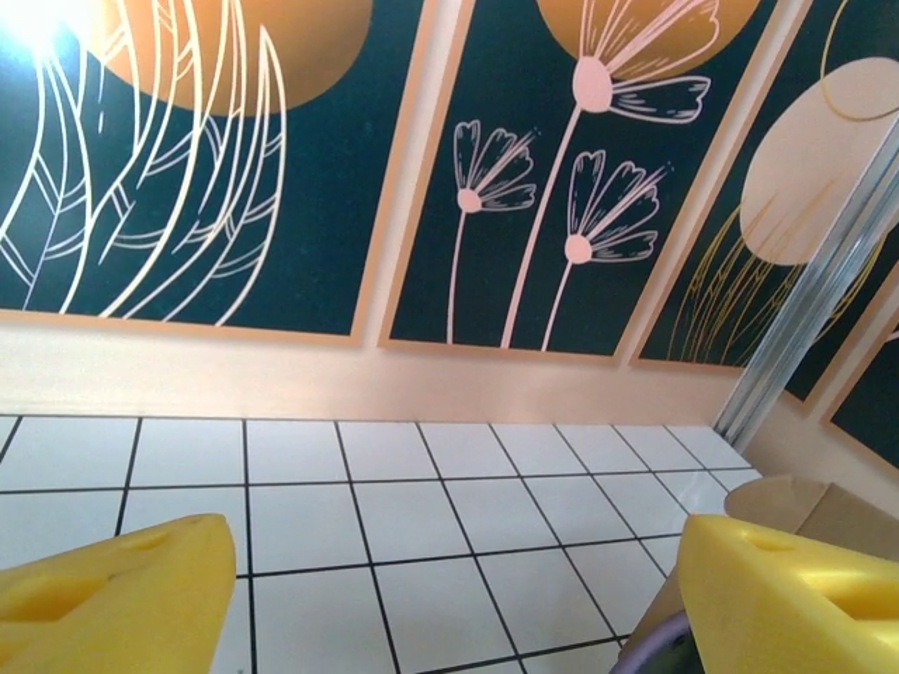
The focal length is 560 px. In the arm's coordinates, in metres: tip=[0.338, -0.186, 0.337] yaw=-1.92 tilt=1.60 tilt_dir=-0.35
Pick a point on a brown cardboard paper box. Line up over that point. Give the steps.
Brown cardboard paper box: pixel (819, 511)
Spot straight below the gripper: below the image
Gap right in the image ≈ 0.234 m
Gap up in the image ≈ 0.165 m
Image right, in the arm's axes = (cos(yaw), sin(yaw)) = (cos(-1.92), sin(-1.92)) = (-0.342, -0.940)
Image up, in the arm's axes = (-sin(yaw), cos(yaw)) = (0.940, -0.342)
Move = gap right * image right + gap up * image up = 0.234 * (-0.342, -0.940) + 0.165 * (0.940, -0.342) = (0.075, -0.276) m
Target = tip + move = (0.338, -0.186) + (0.075, -0.276) = (0.413, -0.462) m
Distance to move = sqrt(0.075^2 + (-0.276)^2) = 0.286 m
Lined up before moving (within 0.02 m)? 0.286 >= 0.02, so no
